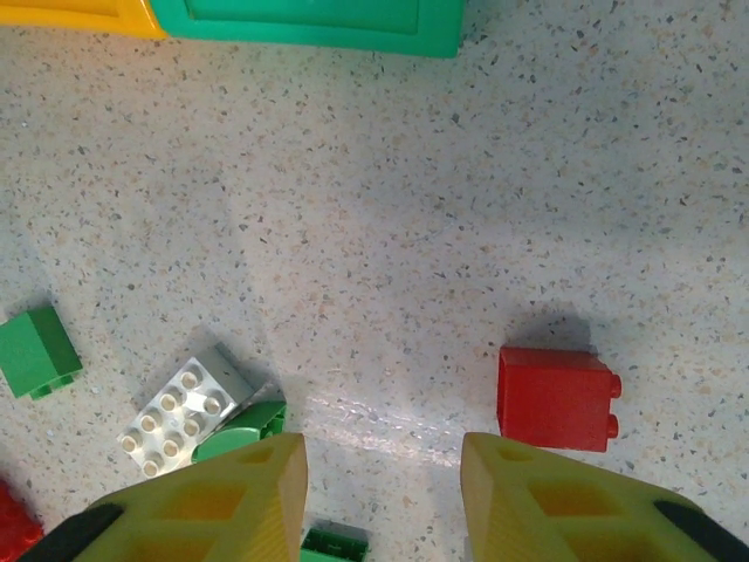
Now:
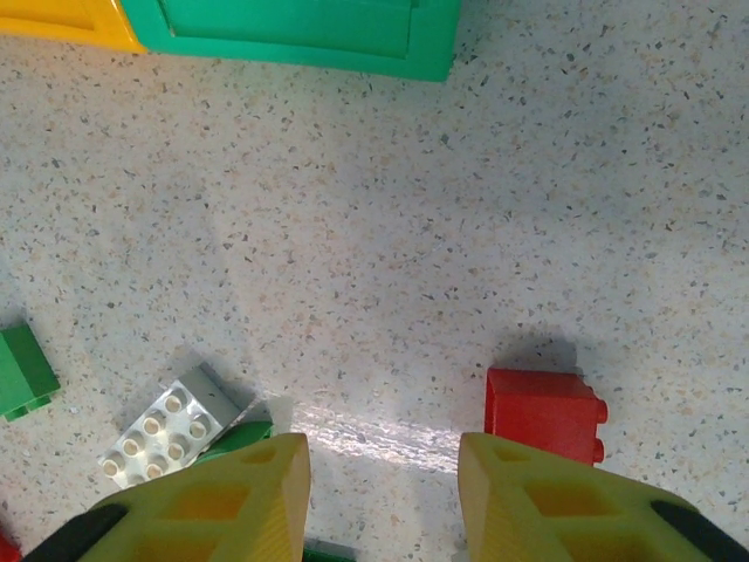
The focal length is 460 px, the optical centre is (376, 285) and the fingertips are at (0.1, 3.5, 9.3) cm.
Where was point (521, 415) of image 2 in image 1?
[533, 394]
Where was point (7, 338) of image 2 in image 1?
[33, 319]
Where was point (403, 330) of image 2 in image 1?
[415, 309]
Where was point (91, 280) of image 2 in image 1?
[113, 263]
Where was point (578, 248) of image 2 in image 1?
[590, 224]
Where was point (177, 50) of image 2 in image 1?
[195, 35]
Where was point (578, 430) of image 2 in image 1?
[592, 406]
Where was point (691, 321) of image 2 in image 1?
[707, 297]
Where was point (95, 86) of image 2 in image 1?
[119, 75]
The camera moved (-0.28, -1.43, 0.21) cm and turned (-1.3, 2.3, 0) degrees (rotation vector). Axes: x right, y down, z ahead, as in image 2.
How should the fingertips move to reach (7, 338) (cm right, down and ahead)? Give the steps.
Match in image 1: (33, 319)
Lens distortion: small
Corrected for the turn = (33, 319) rotated by (1.3, -2.3, 0) degrees = (4, 309)
Parallax in y = 309 - 338 = -29 px
Pixels from centre = 309 - 285 = 24 px
Depth = (focal length · move down - pixels from centre · move ahead) / parallax = (460 · (-1.43) - 24 · 0.21) / (-29) = (-657.8 - 5.04) / (-29) = -662.84 / (-29) = 22.9 cm
Right of the camera ≈ -18.6 cm
Down from the camera ≈ 2.7 cm
Offset = (right, down, depth) - fingertips = (-18.6, 2.7, 22.9) - (0.1, 3.5, 9.3) = (-18.7, -0.8, 13.6) cm
Between the fingers? no
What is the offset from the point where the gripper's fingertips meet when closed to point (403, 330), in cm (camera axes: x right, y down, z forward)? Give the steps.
Match in image 1: (415, 309)
Lens distortion: small
Corrected for the turn = (415, 309) rotated by (1.3, -2.3, 0) degrees = (396, 298)
Parallax in y = 298 - 330 = -32 px
Pixels from centre = 298 - 285 = 13 px
Depth = (focal length · move down - pixels from centre · move ahead) / parallax = (460 · (-1.43) - 13 · 0.21) / (-32) = (-657.8 - 2.73) / (-32) = -660.53 / (-32) = 20.6 cm
Right of the camera = (x - centre x) · depth / focal length = (403 - 376) · 20.6 / 460 = 1.2 cm
Down from the camera = (y - centre y) · depth / focal length = (330 - 285) · 20.6 / 460 = 2.0 cm
Offset = (right, down, depth) - fingertips = (1.2, 2.0, 20.6) - (0.1, 3.5, 9.3) = (1.1, -1.5, 11.3) cm
Between the fingers? no
